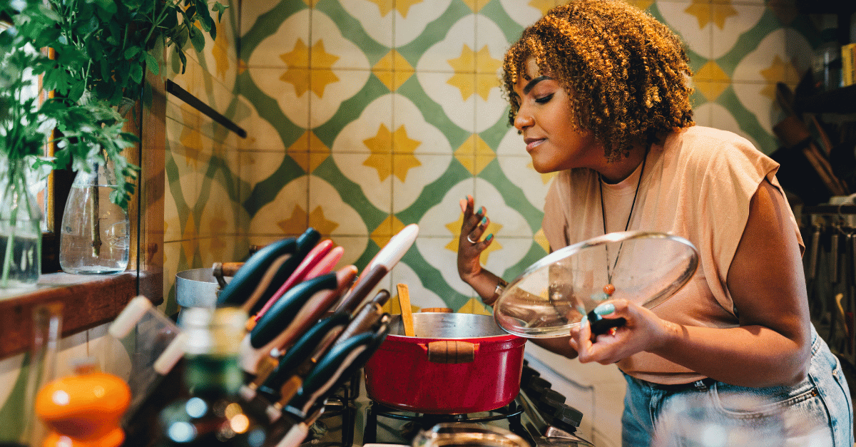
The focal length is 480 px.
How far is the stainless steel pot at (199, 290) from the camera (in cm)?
76.7
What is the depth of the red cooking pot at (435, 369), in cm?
71.3
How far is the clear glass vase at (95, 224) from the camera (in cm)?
72.9
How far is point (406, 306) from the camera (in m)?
0.850
